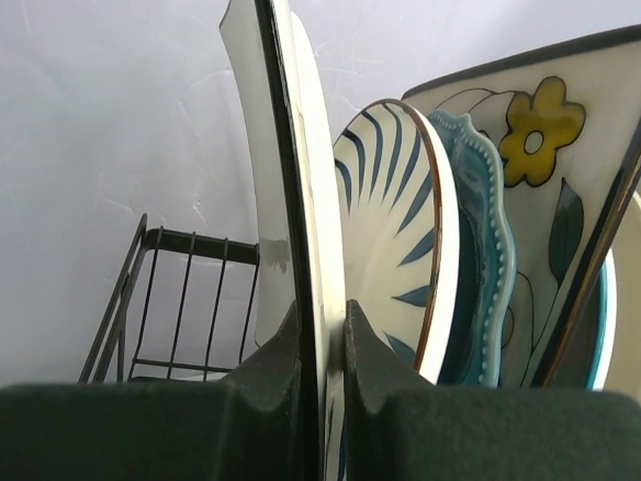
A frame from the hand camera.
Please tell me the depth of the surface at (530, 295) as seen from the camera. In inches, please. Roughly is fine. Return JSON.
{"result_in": 6}
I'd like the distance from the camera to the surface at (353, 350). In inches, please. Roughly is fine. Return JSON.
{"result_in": 4}
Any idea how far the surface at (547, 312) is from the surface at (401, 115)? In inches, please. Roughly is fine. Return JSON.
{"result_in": 4}
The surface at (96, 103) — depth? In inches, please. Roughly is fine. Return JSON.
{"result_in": 13}
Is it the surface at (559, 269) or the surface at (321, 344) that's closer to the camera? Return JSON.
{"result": "surface at (321, 344)"}
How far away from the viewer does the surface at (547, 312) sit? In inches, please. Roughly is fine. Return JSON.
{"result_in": 6}
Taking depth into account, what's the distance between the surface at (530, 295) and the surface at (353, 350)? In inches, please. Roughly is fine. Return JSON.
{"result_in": 4}
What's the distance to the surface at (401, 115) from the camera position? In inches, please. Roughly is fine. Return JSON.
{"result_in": 8}
